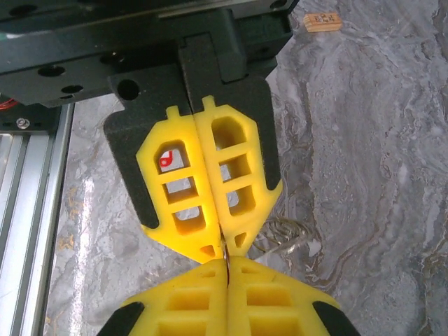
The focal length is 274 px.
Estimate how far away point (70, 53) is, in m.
0.070
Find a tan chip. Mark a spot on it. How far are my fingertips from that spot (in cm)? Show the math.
Where the fingertips would meet: pixel (227, 272), depth ~ 9.3 cm
Tan chip: pixel (322, 21), depth ~ 47.2 cm
Forward = object depth - fingertip depth = 47.2 - 9.3 = 37.9 cm
Right of the fingertips ~ 16.9 cm
Down from the fingertips ~ -29.1 cm
Distance = sqrt(forward**2 + right**2 + down**2) = sqrt(37.9**2 + 16.9**2 + (-29.1)**2) = 50.7 cm
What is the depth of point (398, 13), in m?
0.532
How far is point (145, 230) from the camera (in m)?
0.089
